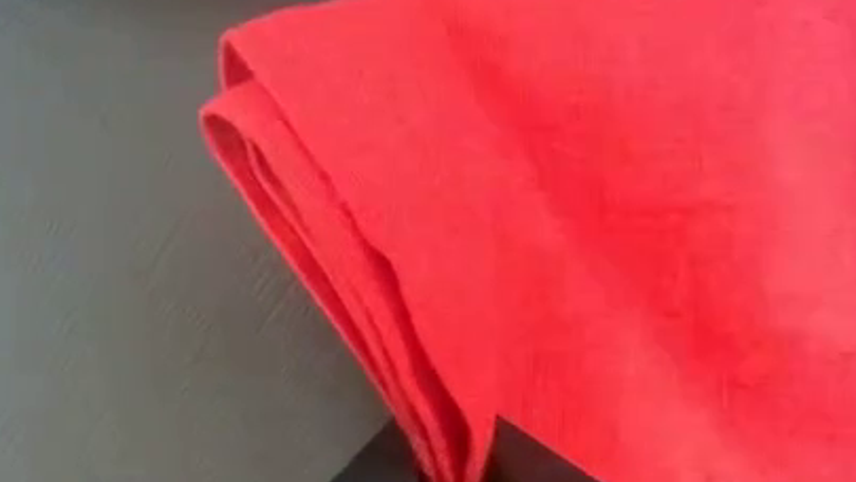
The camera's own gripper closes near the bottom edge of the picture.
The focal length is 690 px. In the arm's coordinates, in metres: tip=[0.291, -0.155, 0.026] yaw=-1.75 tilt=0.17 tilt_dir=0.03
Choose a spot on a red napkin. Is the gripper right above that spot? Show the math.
Red napkin: at (658, 204)
Spot straight below the gripper: (447, 461)
Error right in the image: about 0.035 m
Error up in the image: about 0.040 m
Image right, in the arm's axes = (cos(yaw), sin(yaw)) = (cos(-1.75), sin(-1.75)) = (-0.178, -0.984)
Image up, in the arm's axes = (-sin(yaw), cos(yaw)) = (0.984, -0.178)
Move = error right * image right + error up * image up = 0.035 * (-0.178, -0.984) + 0.040 * (0.984, -0.178) = (0.033, -0.042) m
Target = tip + move = (0.291, -0.155) + (0.033, -0.042) = (0.324, -0.197) m
Length of the move = sqrt(0.033^2 + (-0.042)^2) = 0.053 m
Lined up (within 0.02 m)? 0.053 >= 0.02, so no
